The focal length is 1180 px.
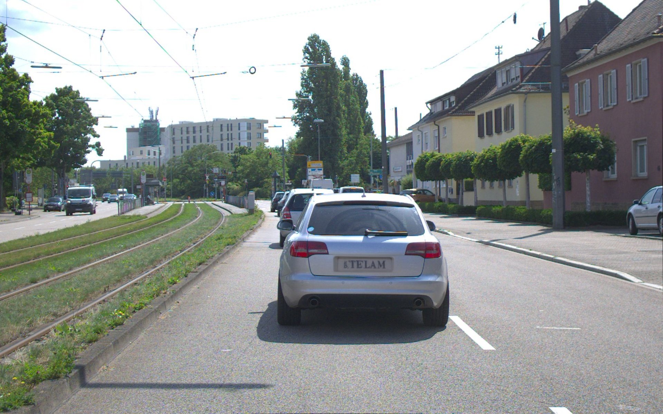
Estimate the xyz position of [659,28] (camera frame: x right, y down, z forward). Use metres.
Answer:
(12.45, -6.56, 44.65)

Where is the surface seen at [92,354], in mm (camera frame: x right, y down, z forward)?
(-2020, 1288, 10086)

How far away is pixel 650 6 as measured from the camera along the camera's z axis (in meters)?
51.4

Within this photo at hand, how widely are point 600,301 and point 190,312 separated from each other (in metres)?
5.60

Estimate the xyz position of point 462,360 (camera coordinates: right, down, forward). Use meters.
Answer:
(1.18, 1.39, 10.46)

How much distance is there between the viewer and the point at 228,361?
1035cm

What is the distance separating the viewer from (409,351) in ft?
36.3

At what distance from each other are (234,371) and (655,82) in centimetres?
3626

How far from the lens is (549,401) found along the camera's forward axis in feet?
27.9

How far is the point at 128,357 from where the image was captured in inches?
419

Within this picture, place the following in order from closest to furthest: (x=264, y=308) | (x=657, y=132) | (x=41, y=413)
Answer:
(x=41, y=413) → (x=264, y=308) → (x=657, y=132)

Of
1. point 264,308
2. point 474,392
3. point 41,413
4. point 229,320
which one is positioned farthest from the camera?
point 264,308

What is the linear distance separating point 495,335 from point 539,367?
215cm

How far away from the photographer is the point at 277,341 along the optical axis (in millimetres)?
11744

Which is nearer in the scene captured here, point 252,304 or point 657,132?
point 252,304

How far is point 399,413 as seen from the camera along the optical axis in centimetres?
810

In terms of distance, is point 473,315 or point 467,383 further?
point 473,315

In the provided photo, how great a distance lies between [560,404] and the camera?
27.8 feet

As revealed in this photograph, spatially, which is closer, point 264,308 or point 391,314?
point 391,314

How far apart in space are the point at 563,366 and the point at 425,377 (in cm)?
141

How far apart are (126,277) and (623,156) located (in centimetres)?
2699

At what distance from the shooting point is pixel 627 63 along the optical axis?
46.8 m

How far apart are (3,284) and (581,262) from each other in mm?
11631
